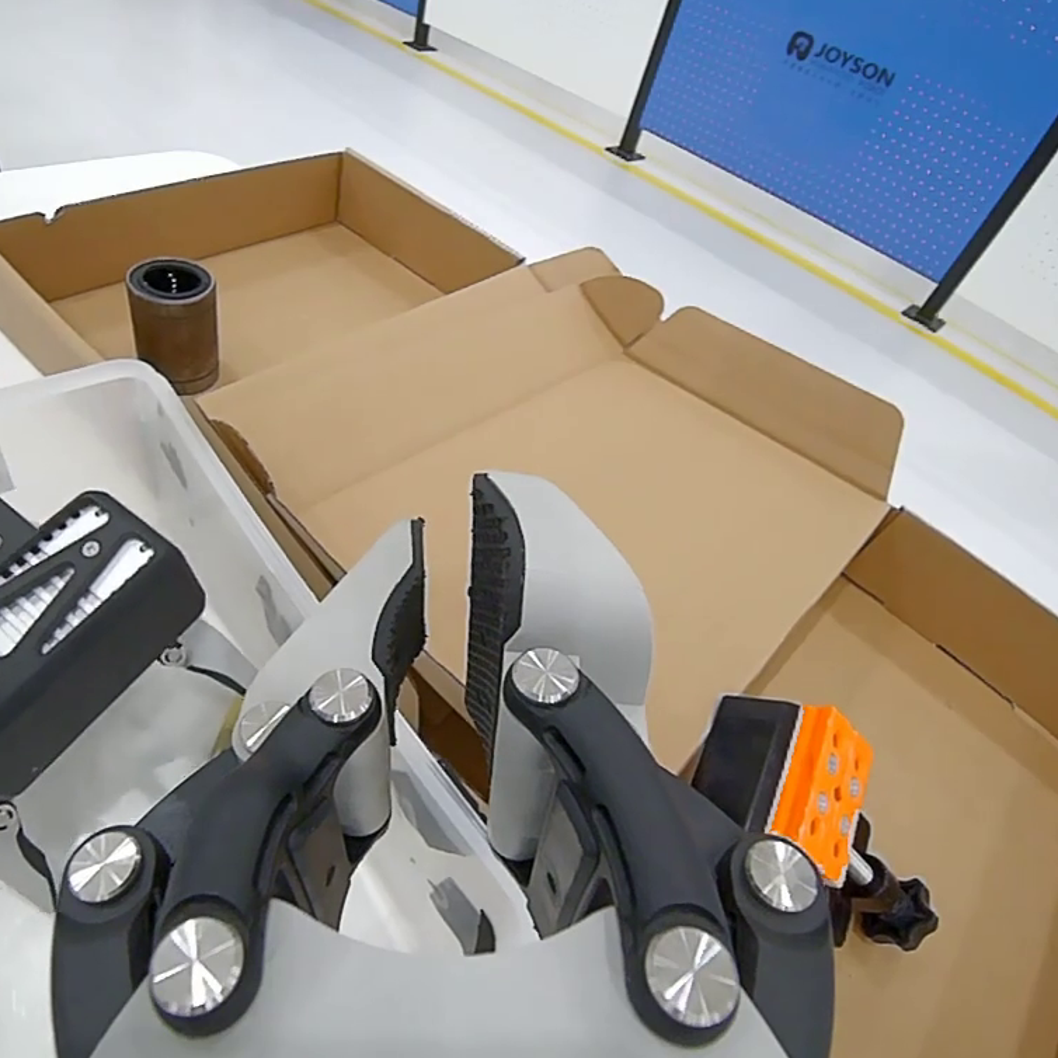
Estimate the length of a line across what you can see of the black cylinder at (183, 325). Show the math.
Real size ≈ 4.9 cm
Endpoints: (134, 328), (218, 323)
Size in pixels = √((218 - 134)² + (328 - 323)²) = 84 px
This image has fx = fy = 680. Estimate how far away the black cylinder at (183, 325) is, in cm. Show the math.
Depth = focal length × real size / size in pixels = 680 × 4.9 / 84 = 39.7 cm
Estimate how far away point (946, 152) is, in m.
2.02
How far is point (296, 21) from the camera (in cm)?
314.4
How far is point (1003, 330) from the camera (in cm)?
212.5
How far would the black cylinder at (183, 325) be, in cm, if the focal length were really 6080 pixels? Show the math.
Depth = focal length × real size / size in pixels = 6080 × 4.9 / 84 = 354.7 cm
